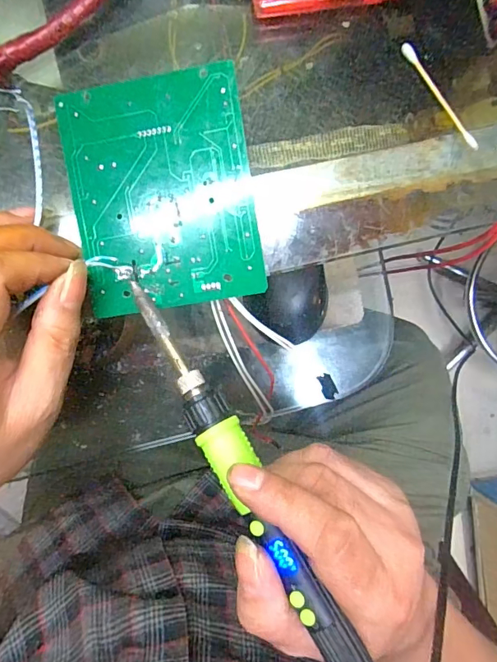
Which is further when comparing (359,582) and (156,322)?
(156,322)

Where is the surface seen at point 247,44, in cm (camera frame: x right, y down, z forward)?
(0.0, -15.5, 24.8)

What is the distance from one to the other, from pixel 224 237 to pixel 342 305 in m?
0.18

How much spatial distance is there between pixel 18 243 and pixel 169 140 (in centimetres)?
8.8

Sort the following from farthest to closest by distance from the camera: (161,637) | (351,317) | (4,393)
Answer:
(351,317) → (161,637) → (4,393)

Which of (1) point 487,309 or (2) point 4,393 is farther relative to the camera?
(1) point 487,309

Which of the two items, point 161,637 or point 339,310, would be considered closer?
point 161,637

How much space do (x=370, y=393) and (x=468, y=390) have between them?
2.512 feet

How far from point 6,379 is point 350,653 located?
18.9cm

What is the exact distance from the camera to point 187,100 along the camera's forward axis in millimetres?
226

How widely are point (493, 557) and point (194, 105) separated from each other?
121.9 centimetres

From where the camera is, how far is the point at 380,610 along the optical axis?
0.604ft

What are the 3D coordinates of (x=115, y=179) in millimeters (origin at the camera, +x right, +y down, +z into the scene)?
(-68, -77, 233)

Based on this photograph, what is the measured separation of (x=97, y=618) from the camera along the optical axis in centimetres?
29.7

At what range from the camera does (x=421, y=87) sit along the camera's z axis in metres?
0.26

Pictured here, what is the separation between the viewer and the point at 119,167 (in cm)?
23.2

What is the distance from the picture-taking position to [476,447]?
3.955ft

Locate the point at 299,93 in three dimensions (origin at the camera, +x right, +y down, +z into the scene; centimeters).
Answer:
(2.8, -13.2, 25.4)

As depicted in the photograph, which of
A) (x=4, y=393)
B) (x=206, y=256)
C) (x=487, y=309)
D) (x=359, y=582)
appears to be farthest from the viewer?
(x=487, y=309)

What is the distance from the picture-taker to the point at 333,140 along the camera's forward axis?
263 millimetres

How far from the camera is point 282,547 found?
198mm

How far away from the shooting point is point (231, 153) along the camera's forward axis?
226 mm
